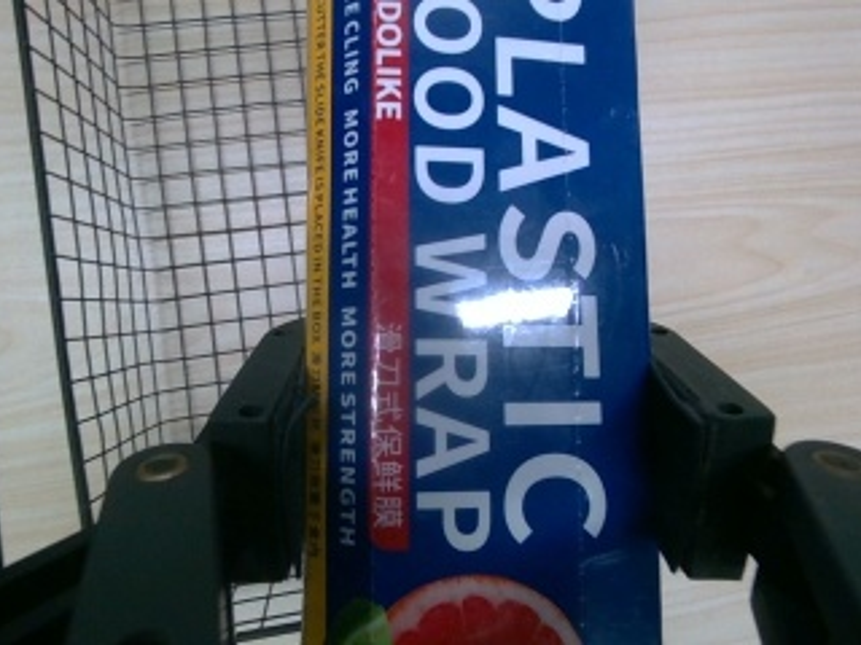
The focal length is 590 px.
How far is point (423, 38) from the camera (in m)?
0.085
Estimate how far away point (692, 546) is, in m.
0.074
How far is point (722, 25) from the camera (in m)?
0.269
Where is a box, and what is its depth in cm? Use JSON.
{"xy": [477, 544], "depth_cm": 7.6}
